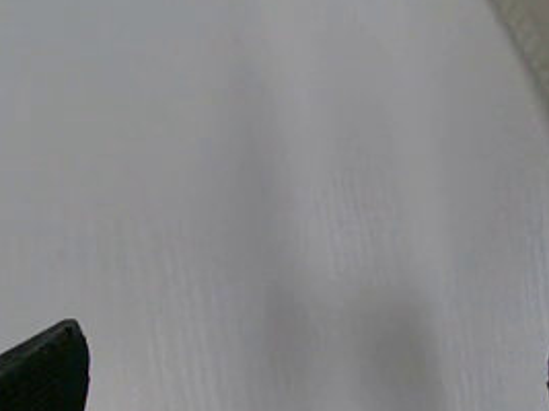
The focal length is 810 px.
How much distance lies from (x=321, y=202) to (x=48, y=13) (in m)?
0.121

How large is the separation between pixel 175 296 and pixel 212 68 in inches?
3.18

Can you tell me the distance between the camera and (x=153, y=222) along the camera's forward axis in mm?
286

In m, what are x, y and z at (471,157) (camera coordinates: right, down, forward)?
(0.066, -0.016, 0.267)

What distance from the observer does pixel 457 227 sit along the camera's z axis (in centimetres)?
26.6

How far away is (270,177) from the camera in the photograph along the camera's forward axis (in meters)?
0.279

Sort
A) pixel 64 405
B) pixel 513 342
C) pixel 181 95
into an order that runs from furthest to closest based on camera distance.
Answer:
pixel 181 95, pixel 513 342, pixel 64 405

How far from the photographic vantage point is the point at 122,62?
293mm

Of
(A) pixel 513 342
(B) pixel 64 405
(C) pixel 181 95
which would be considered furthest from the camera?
(C) pixel 181 95

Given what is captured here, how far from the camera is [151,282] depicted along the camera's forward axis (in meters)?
0.285

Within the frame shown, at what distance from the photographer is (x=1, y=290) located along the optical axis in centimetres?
29.6

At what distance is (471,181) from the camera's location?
26.6 cm

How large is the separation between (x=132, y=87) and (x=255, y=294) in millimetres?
86

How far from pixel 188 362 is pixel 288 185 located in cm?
7.1

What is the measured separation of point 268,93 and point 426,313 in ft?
0.305

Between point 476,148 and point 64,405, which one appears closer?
point 64,405

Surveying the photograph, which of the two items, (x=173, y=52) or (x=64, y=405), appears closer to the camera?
(x=64, y=405)

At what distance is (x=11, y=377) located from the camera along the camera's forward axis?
11.9cm

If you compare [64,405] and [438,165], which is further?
[438,165]

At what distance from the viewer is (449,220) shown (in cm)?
26.7

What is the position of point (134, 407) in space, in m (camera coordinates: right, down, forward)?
(-0.049, 0.071, 0.283)

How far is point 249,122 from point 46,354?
161 mm

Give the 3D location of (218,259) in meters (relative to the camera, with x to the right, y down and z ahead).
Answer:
(-0.019, 0.019, 0.281)
